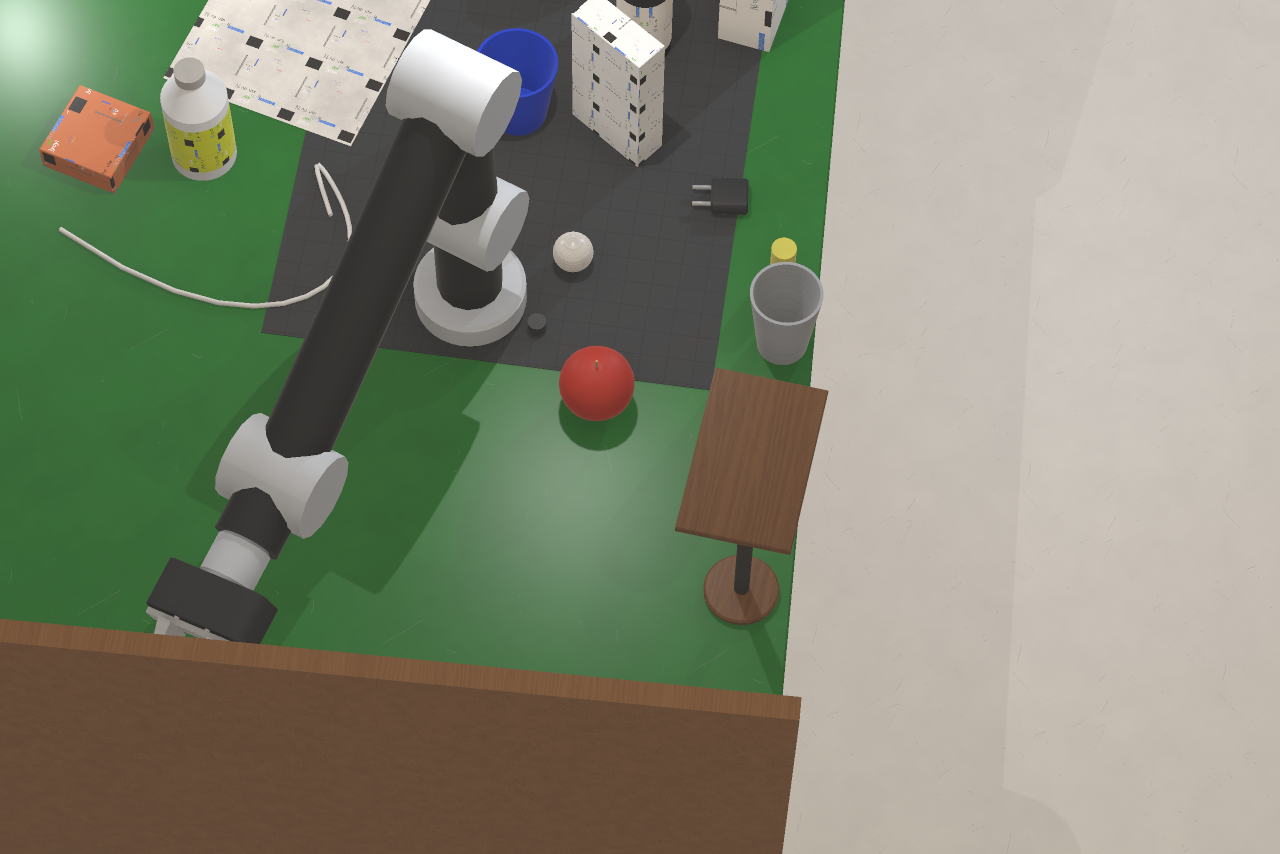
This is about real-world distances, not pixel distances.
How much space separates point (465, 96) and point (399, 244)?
0.490ft

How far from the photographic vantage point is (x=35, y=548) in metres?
3.25

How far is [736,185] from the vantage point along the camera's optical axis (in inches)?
134.87

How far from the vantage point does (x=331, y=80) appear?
349.9 cm

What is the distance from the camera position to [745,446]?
3001mm

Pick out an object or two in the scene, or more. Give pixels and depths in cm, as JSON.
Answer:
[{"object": "cup", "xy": [533, 70], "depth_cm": 346.6}]

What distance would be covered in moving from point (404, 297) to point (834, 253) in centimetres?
100.1

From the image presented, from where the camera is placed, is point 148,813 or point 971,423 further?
point 971,423

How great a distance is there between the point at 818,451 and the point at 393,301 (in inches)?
44.92

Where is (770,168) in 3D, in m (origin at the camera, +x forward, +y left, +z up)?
(3.456, -0.131, 0.260)

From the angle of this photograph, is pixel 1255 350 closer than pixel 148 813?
No

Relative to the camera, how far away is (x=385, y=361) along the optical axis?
3.35m

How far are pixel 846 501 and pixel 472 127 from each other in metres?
1.21

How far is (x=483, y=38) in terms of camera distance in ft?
11.57

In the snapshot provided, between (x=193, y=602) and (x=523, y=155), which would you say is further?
(x=523, y=155)

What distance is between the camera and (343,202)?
3.42m

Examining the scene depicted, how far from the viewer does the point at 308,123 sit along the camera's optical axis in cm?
347.4

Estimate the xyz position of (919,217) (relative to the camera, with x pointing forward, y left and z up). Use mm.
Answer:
(4284, -348, 261)
